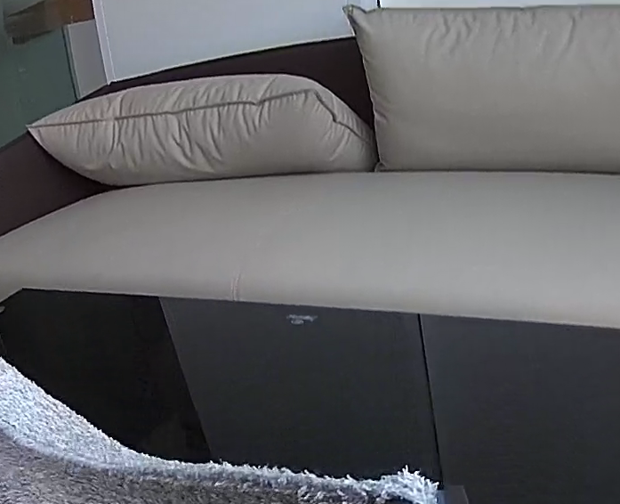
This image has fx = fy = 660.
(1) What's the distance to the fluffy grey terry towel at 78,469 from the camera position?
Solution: 177 millimeters
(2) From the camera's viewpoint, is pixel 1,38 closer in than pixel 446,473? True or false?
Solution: false
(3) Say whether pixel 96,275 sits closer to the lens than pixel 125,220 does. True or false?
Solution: true
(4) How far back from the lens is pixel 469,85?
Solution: 1309 millimeters
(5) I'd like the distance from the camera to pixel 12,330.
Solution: 946 millimeters
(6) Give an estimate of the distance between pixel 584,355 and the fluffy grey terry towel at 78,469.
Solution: 504 millimeters
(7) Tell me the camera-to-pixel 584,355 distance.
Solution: 565 millimeters
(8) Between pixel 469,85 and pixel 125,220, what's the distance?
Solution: 813 millimeters
